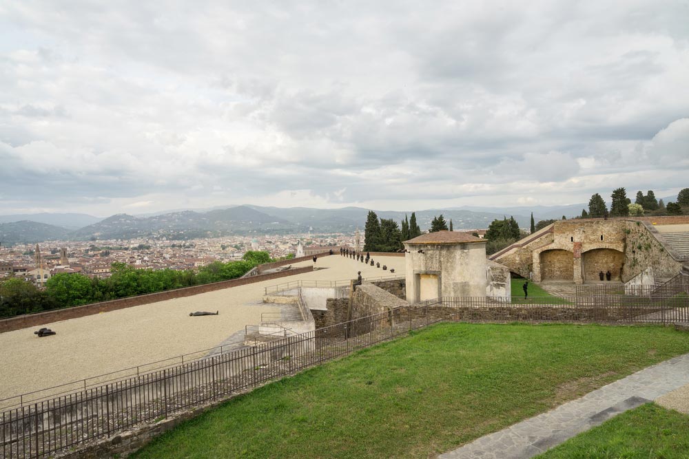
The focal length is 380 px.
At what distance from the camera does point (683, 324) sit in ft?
37.3

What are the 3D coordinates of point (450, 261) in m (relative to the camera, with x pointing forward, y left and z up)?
(17.97, -4.97, -1.48)

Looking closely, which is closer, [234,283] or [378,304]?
[378,304]

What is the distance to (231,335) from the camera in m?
14.5

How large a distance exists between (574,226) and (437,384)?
24.3m

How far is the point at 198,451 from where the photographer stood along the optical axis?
6547 millimetres

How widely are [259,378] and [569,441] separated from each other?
634cm

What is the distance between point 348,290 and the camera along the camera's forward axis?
22.5 m

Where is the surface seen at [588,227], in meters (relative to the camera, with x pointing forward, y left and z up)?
(27.11, -17.22, 0.15)

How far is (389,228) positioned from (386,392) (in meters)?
48.1

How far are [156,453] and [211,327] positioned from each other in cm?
948

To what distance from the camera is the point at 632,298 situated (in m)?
13.8

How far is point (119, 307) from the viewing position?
20219 mm

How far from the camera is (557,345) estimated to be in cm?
1030

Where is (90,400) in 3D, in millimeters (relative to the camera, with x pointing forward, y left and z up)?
(7121, 4702, -3177)

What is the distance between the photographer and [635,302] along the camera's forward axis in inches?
542

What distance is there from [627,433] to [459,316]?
8799 millimetres

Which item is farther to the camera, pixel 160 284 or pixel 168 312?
pixel 160 284

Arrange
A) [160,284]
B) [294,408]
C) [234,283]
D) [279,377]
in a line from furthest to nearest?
[160,284] > [234,283] > [279,377] > [294,408]

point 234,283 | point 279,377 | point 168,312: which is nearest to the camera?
point 279,377

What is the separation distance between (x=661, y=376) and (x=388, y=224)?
4806cm

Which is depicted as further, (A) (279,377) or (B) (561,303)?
(B) (561,303)

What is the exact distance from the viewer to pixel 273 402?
798 cm
